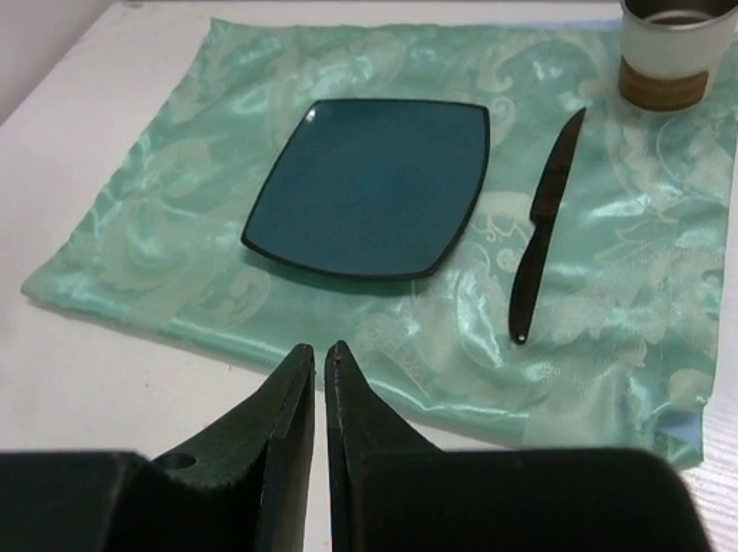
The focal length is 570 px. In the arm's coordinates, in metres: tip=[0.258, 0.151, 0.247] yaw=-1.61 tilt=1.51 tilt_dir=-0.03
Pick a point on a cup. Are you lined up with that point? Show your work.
Cup: at (681, 7)
Where the gripper would land if lowered vertically: (450, 535)
Error right in the image ≈ 0.224 m
Error up in the image ≈ 0.331 m
Image right, in the arm's axes = (cos(yaw), sin(yaw)) = (cos(-1.61), sin(-1.61)) = (-0.039, -0.999)
Image up, in the arm's axes = (-sin(yaw), cos(yaw)) = (0.999, -0.039)
Move = error right × image right + error up × image up = 0.224 × (-0.039, -0.999) + 0.331 × (0.999, -0.039) = (0.322, -0.237) m
New position = tip + move = (0.258, 0.151) + (0.322, -0.237) = (0.580, -0.086) m
Length of the move = √(0.322² + (-0.237)²) = 0.400 m
Lined up (within 0.02 m)? 0.400 ≥ 0.02, so no
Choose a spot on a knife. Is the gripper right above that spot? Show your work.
Knife: at (544, 207)
Where the gripper would land if lowered vertically: (450, 535)
Error right in the image ≈ 0.099 m
Error up in the image ≈ 0.216 m
Image right, in the arm's axes = (cos(yaw), sin(yaw)) = (cos(-1.61), sin(-1.61)) = (-0.039, -0.999)
Image up, in the arm's axes = (-sin(yaw), cos(yaw)) = (0.999, -0.039)
Move = error right × image right + error up × image up = 0.099 × (-0.039, -0.999) + 0.216 × (0.999, -0.039) = (0.212, -0.107) m
New position = tip + move = (0.258, 0.151) + (0.212, -0.107) = (0.470, 0.044) m
Length of the move = √(0.212² + (-0.107)²) = 0.237 m
Lined up (within 0.02 m)? 0.237 ≥ 0.02, so no
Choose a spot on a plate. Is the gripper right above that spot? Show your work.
Plate: at (371, 191)
Where the gripper would land if lowered vertically: (450, 535)
Error right in the image ≈ -0.027 m
Error up in the image ≈ 0.256 m
Image right, in the arm's axes = (cos(yaw), sin(yaw)) = (cos(-1.61), sin(-1.61)) = (-0.039, -0.999)
Image up, in the arm's axes = (-sin(yaw), cos(yaw)) = (0.999, -0.039)
Move = error right × image right + error up × image up = -0.027 × (-0.039, -0.999) + 0.256 × (0.999, -0.039) = (0.257, 0.017) m
New position = tip + move = (0.258, 0.151) + (0.257, 0.017) = (0.515, 0.168) m
Length of the move = √(0.257² + 0.017²) = 0.258 m
Lined up (within 0.02 m)? 0.258 ≥ 0.02, so no
